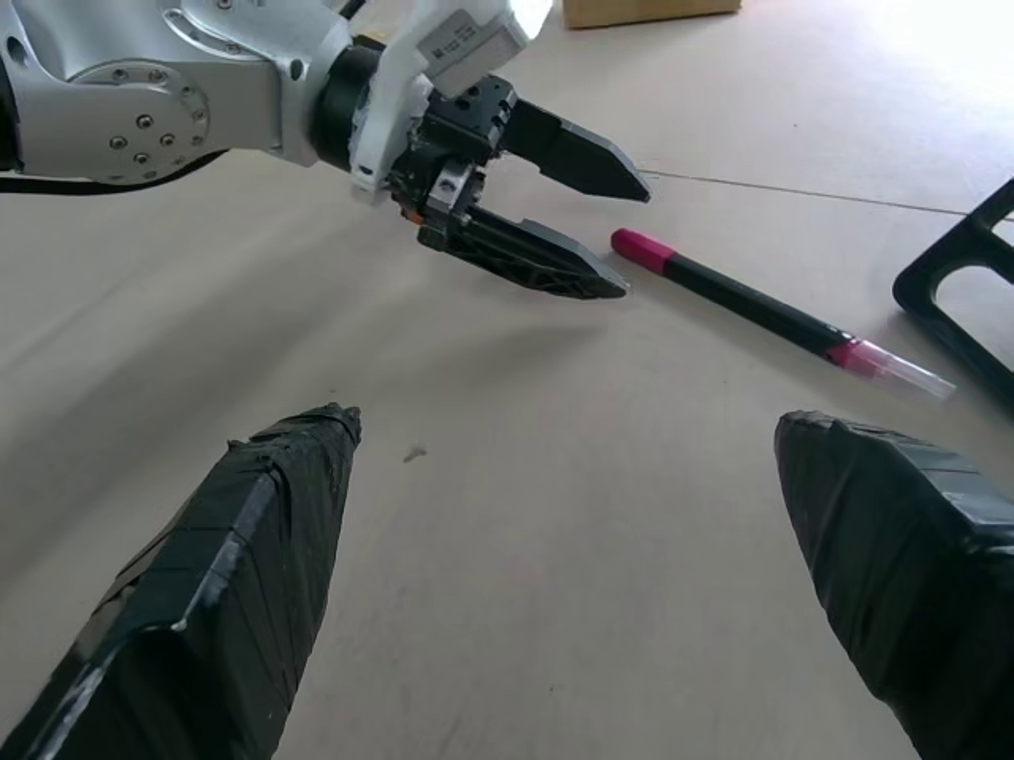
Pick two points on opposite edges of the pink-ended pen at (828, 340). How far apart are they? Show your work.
Real size: about 14.1 cm
Edges: (615, 234), (945, 399)
Apparent size = sqrt((945 - 615)^2 + (399 - 234)^2) = 369 px
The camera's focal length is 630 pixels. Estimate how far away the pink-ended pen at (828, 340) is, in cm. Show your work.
Distance from the camera = focal length * real size / apparent size = 630 * 14.1 / 369 = 24.1 cm
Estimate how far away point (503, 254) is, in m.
0.25
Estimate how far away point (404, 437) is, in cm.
22.9
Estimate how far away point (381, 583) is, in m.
0.19
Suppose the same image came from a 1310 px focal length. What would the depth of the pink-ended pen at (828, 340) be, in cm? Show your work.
Distance from the camera = focal length * real size / apparent size = 1310 * 14.1 / 369 = 50.1 cm
